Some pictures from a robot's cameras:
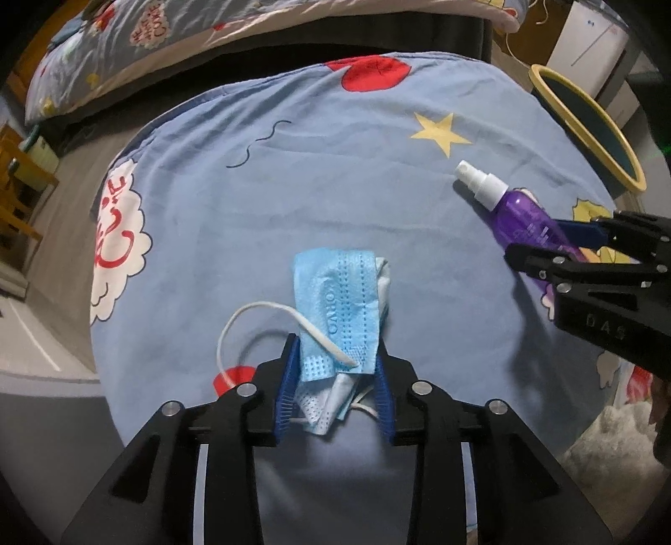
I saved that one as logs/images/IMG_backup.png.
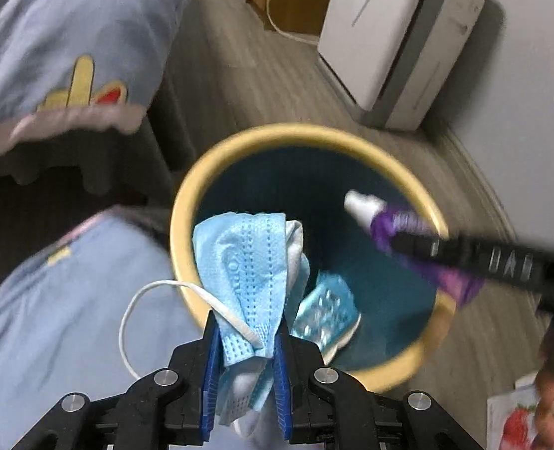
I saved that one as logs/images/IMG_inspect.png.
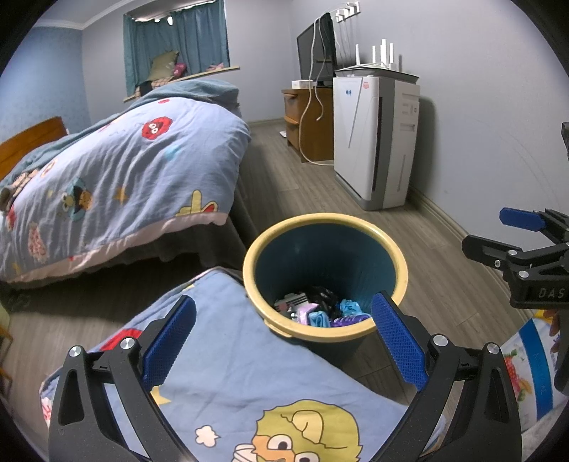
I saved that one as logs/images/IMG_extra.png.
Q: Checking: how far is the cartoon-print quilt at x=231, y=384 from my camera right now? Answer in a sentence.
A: In camera coordinates, the cartoon-print quilt at x=231, y=384 has a depth of 218 mm.
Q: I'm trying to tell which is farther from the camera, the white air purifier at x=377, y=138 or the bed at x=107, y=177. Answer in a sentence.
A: Comparing the white air purifier at x=377, y=138 with the bed at x=107, y=177, the object at greater depth is the white air purifier.
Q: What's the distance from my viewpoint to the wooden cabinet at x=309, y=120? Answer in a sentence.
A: In camera coordinates, the wooden cabinet at x=309, y=120 has a depth of 1208 mm.
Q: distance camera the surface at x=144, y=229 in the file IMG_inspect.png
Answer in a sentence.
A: The surface at x=144, y=229 in the file IMG_inspect.png is at a depth of 259 mm.
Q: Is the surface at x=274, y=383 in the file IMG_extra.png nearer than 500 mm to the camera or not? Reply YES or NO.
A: YES
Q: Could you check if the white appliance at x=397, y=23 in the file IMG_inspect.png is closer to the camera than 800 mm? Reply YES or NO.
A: YES
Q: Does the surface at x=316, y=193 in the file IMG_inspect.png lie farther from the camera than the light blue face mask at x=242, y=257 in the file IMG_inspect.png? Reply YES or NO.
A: YES
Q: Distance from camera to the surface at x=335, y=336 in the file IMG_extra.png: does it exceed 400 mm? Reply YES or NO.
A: NO
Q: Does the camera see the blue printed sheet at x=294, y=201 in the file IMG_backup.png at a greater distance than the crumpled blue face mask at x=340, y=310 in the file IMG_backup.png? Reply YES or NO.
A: YES
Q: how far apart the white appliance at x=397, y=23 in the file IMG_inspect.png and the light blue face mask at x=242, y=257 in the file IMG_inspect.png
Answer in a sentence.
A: Measured point to point, the white appliance at x=397, y=23 in the file IMG_inspect.png and the light blue face mask at x=242, y=257 in the file IMG_inspect.png are 715 mm apart.
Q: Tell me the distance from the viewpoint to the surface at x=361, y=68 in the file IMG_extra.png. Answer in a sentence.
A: The range from the camera to the surface at x=361, y=68 in the file IMG_extra.png is 607 mm.
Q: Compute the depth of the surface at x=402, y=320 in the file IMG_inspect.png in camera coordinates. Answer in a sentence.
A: The distance between the lens and the surface at x=402, y=320 in the file IMG_inspect.png is 293 mm.
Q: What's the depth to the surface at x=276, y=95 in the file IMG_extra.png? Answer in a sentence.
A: Along the camera's viewing axis, the surface at x=276, y=95 in the file IMG_extra.png is 2433 mm out.
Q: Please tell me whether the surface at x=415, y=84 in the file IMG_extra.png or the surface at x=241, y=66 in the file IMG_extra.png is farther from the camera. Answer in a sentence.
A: Of the surface at x=415, y=84 in the file IMG_extra.png and the surface at x=241, y=66 in the file IMG_extra.png, the camera is farther from the surface at x=241, y=66 in the file IMG_extra.png.
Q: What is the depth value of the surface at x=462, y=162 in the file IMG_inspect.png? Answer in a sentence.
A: The surface at x=462, y=162 in the file IMG_inspect.png is at a depth of 763 mm.
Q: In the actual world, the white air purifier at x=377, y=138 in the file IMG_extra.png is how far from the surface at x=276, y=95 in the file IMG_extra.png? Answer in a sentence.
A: As the crow flies, the white air purifier at x=377, y=138 in the file IMG_extra.png to the surface at x=276, y=95 in the file IMG_extra.png is 2305 mm.
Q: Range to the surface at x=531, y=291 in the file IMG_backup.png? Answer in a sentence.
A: From the look of it, the surface at x=531, y=291 in the file IMG_backup.png is 136 mm from the camera.
